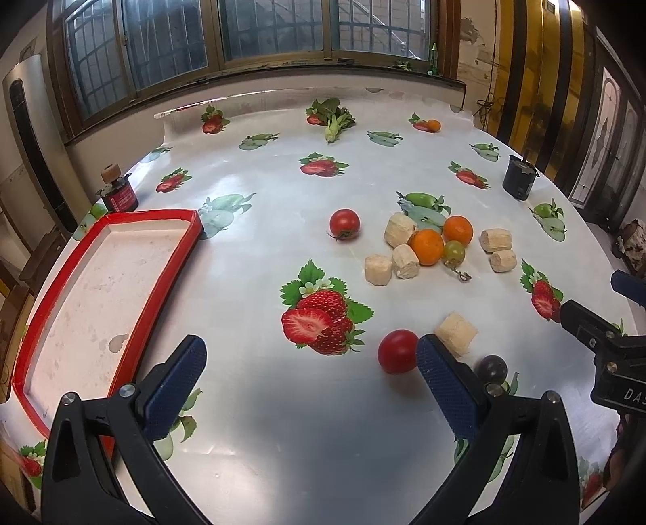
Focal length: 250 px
(1) If both were identical tools, which would look smaller to this wrist camera, the dark red tomato at (x=395, y=354) or the small red tomato at (x=344, y=221)?
Solution: The small red tomato.
(2) If the small red tomato at (x=344, y=221) and the dark red tomato at (x=395, y=354) were towed in a line straight toward the camera, would the dark red tomato at (x=395, y=354) be in front?
Solution: Yes.
